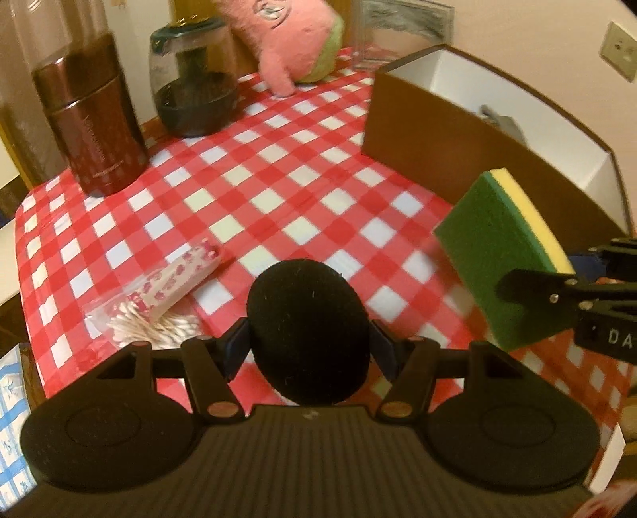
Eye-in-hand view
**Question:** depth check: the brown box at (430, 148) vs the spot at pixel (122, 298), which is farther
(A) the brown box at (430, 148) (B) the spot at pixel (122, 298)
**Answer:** (A) the brown box at (430, 148)

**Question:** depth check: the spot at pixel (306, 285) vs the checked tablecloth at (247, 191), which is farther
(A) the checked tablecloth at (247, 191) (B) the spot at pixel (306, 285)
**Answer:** (A) the checked tablecloth at (247, 191)

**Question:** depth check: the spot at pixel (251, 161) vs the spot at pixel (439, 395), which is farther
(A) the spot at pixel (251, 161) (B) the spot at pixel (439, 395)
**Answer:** (A) the spot at pixel (251, 161)

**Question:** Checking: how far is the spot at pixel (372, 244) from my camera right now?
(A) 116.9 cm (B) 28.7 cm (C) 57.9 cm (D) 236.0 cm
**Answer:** (B) 28.7 cm

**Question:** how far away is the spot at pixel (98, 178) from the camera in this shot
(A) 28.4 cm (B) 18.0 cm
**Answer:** (A) 28.4 cm

